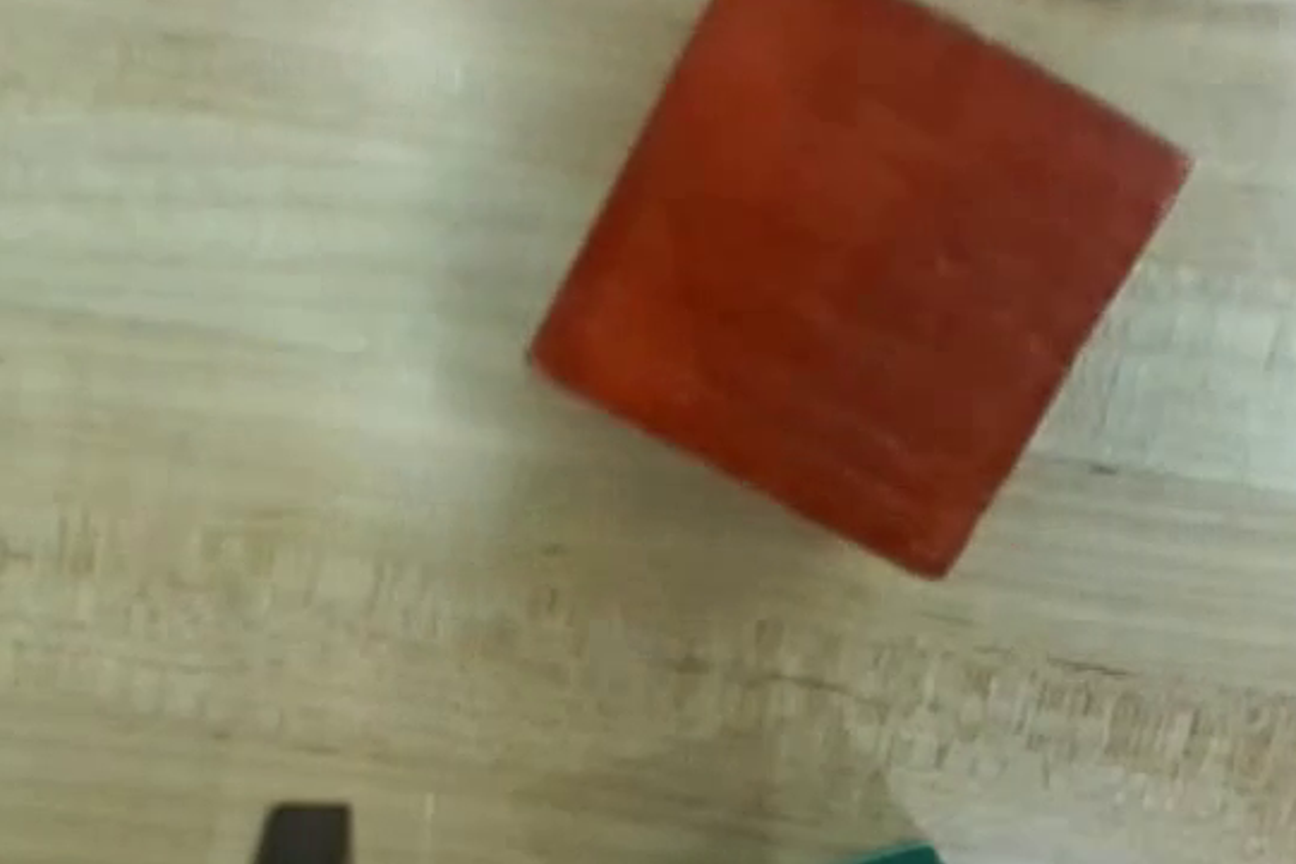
[request] How broad is the orange block? Report lengths in mm. Digits only.
[reply] 50
[request] What's the camera depth reading for the orange block? Report lengths in mm. Digits only.
[reply] 176
